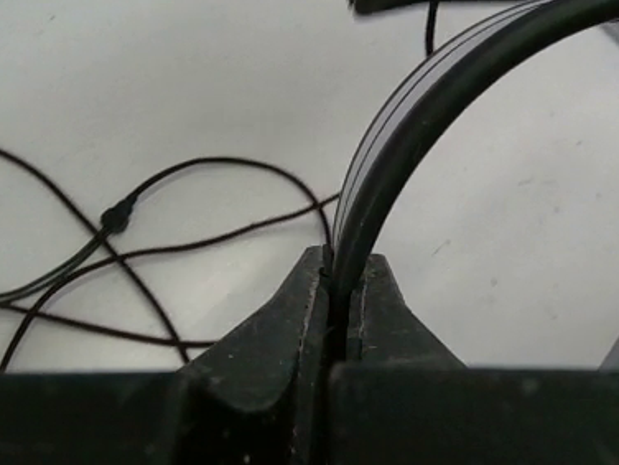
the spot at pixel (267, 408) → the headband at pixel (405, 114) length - 2.8 in
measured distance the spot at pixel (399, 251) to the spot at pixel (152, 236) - 7.1 in
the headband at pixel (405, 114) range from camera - 4.6 in
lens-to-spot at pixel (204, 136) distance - 19.3 in
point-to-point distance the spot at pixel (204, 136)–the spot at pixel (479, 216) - 9.0 in
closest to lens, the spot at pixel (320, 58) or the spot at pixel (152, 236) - The spot at pixel (152, 236)
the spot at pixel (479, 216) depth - 20.7 in
